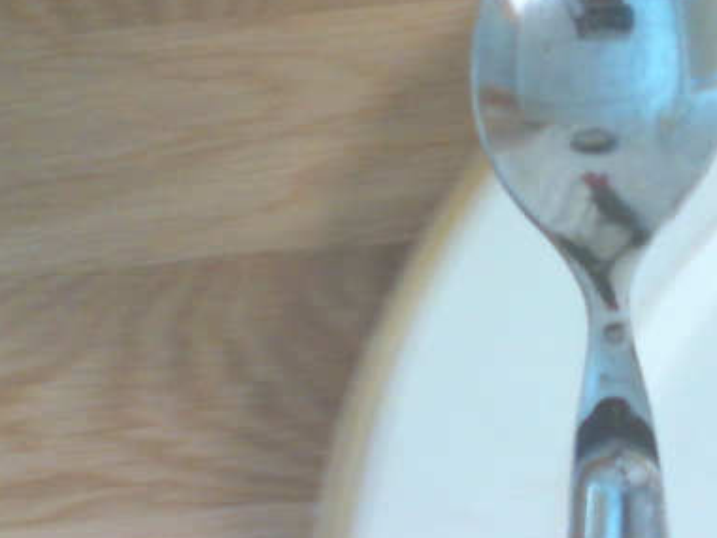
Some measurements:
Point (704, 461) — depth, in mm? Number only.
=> 229
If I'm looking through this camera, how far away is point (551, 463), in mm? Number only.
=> 220
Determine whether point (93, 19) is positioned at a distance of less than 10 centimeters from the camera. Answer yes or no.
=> No
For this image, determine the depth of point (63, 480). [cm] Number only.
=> 23.6
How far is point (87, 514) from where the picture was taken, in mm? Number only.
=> 235
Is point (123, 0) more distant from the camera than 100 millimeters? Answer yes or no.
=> Yes
